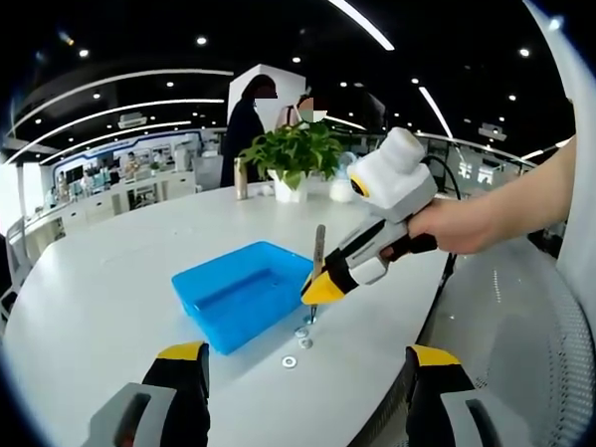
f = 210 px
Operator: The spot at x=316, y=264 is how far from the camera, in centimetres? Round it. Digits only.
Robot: 23
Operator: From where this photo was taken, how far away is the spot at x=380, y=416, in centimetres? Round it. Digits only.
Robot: 12
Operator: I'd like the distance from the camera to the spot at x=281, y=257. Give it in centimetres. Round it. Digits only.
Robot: 33
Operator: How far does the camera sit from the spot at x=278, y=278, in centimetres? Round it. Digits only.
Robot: 34
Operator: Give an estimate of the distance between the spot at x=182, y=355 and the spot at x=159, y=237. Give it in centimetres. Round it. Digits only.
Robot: 54
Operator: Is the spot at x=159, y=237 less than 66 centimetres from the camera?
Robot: Yes.
